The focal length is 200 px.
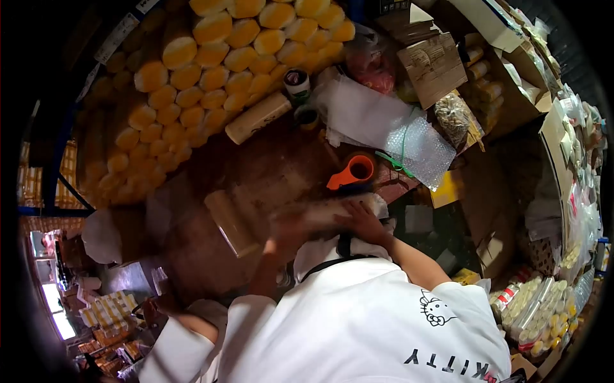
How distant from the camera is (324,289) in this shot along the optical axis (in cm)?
28.8

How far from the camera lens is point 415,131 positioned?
23.51 inches

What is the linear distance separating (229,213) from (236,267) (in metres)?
0.227

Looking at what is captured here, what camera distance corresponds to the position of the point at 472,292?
226 mm

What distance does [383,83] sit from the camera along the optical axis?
569mm

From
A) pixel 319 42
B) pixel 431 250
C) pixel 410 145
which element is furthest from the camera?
pixel 431 250

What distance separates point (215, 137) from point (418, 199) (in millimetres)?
1175

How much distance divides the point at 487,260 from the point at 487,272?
0.129 meters

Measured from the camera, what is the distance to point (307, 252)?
500 mm

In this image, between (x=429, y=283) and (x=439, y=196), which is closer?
(x=429, y=283)

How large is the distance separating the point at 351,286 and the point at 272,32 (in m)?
0.609

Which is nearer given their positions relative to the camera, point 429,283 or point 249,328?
point 249,328

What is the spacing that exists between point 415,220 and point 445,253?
385 mm

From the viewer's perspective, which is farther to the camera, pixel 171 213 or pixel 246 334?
pixel 171 213

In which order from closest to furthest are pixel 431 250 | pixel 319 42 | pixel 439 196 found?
pixel 319 42 < pixel 439 196 < pixel 431 250

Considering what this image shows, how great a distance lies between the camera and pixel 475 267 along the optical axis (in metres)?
1.138

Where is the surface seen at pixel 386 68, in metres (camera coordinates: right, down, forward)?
(0.238, -0.427, 0.541)

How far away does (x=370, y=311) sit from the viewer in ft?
0.737

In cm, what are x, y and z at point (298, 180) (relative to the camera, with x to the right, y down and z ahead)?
(-5.9, -4.3, 64.8)

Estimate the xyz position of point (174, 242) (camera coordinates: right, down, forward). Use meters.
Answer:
(-0.613, 0.214, 0.666)

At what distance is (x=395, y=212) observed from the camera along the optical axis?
127.8 centimetres

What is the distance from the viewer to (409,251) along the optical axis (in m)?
0.388

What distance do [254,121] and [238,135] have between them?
0.248ft
